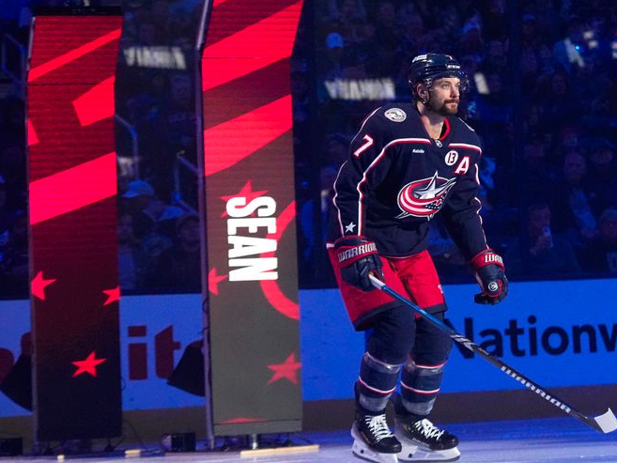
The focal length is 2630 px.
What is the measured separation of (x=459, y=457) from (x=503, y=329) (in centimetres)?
470

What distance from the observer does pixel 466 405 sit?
15.1 m

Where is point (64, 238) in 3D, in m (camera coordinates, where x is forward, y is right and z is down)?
(12.08, -1.12, 0.03)

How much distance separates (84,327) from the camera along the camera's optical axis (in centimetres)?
1213

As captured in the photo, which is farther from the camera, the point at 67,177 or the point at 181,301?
the point at 181,301

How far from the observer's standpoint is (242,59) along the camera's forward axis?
12.0m

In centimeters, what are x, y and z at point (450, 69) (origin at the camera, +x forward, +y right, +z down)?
(1019, 55, -63)

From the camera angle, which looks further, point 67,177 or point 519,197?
point 519,197

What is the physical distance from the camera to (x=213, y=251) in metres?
11.9

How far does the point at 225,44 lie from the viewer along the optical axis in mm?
11889

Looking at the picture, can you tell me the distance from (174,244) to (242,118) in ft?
10.9

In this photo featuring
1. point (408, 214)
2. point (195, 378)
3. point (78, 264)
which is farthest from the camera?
point (195, 378)

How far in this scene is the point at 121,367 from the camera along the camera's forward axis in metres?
13.7

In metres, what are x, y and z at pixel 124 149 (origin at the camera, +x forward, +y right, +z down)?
(15.39, -1.08, -0.48)

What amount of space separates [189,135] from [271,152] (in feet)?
12.0

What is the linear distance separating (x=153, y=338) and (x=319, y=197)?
172cm

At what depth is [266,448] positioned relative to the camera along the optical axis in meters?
11.9

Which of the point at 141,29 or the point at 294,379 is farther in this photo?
the point at 141,29

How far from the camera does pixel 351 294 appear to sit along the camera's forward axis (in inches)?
404

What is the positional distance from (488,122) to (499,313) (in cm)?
158

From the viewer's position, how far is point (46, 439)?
11971 mm

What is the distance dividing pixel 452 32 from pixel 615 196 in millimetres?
1476

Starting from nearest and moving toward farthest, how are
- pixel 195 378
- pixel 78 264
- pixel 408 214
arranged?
pixel 408 214, pixel 78 264, pixel 195 378
